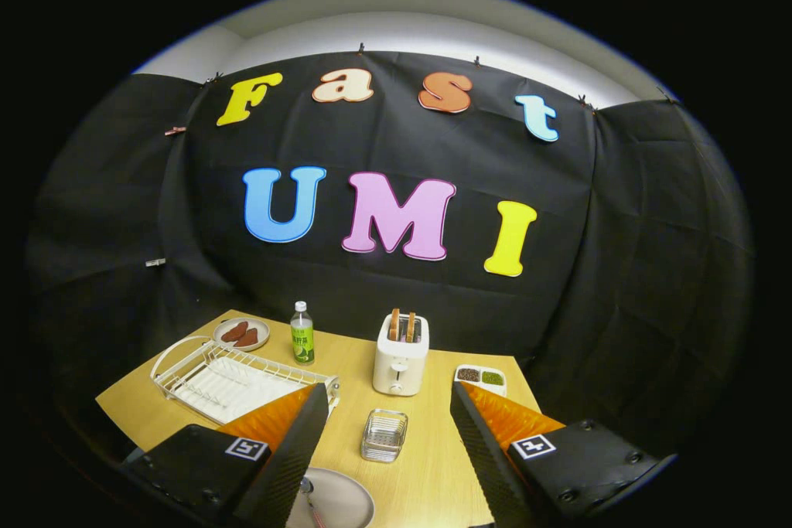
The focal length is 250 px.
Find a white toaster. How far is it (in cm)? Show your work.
Position in the image: (401, 355)
Opposite edges: (377, 348), (426, 358)
Size in pixels = √((426 − 377)² + (358 − 348)²) = 50 px
True size ≈ 11.0 cm
Distance = focal length × true size / size in pixels = 250 × 11.0 / 50 = 55.0 cm
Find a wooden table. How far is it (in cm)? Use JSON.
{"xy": [427, 468], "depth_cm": 34.6}
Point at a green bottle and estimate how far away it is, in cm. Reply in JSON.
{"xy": [302, 332], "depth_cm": 60.1}
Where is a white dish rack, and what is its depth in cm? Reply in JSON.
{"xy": [233, 379], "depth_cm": 50.9}
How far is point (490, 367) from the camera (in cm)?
69.3
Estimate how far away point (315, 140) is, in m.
0.698
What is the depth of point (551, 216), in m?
0.763
